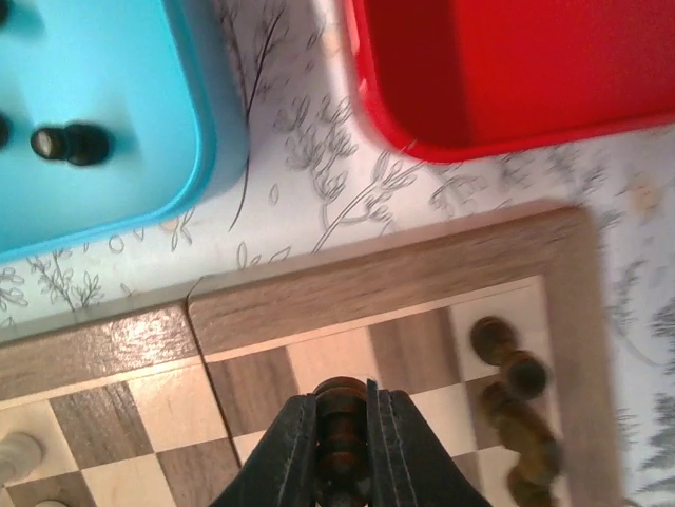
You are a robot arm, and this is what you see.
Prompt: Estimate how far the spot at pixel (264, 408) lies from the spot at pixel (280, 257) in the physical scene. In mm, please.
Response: 56

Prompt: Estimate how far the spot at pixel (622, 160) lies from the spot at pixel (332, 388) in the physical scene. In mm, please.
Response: 152

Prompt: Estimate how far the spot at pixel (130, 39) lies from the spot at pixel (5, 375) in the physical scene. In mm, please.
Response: 125

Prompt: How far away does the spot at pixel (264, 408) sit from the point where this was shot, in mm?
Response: 164

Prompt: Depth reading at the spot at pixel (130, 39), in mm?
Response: 156

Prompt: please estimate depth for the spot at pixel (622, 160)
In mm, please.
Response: 172

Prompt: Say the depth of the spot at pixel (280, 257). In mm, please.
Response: 177

